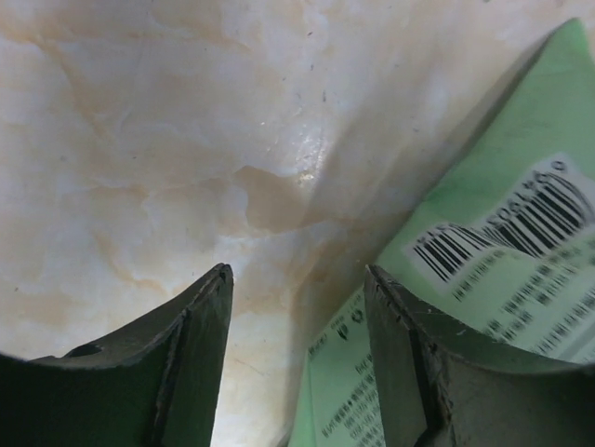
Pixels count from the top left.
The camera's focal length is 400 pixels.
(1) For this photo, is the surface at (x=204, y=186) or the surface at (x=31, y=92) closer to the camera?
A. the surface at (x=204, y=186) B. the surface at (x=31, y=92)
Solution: B. the surface at (x=31, y=92)
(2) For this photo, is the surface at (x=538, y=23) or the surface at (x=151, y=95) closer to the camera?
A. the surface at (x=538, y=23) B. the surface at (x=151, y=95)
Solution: B. the surface at (x=151, y=95)
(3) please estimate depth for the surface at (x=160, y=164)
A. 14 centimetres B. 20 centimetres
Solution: A. 14 centimetres
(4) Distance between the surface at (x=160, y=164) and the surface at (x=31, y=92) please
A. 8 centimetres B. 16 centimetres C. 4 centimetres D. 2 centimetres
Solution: C. 4 centimetres
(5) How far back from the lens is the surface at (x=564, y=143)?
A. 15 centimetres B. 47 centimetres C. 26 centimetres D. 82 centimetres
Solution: A. 15 centimetres
